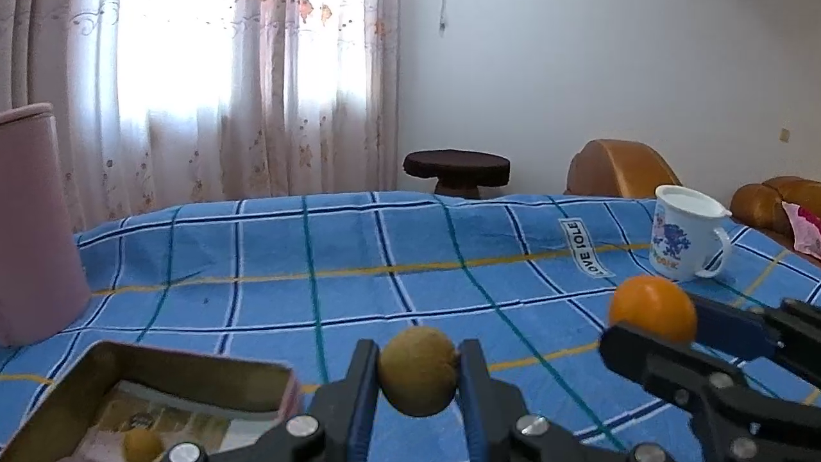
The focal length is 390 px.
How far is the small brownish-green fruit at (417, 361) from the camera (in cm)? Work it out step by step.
Physical size: about 2.7 cm
Endpoints: (416, 418), (419, 325)
Size in pixels = sqrt((419 - 416)^2 + (418 - 325)^2) = 93 px
Depth = focal length * physical size / size in pixels = 390 * 2.7 / 93 = 11.3 cm
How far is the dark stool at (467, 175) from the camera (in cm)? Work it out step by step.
Physical size: about 59.2 cm
Endpoints: (403, 169), (509, 179)
Size in pixels = sqrt((509 - 403)^2 + (179 - 169)^2) = 106 px
Depth = focal length * physical size / size in pixels = 390 * 59.2 / 106 = 217.8 cm
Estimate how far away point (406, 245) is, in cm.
41.1
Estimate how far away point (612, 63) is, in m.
2.047
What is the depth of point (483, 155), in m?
2.309
